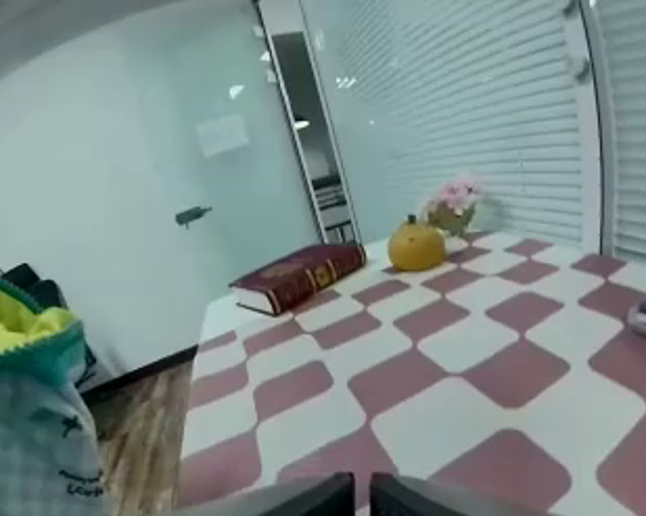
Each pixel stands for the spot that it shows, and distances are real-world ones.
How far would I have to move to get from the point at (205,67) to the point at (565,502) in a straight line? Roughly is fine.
about 2.45 m
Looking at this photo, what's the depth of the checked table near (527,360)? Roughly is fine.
about 0.23 m
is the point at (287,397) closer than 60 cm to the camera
yes
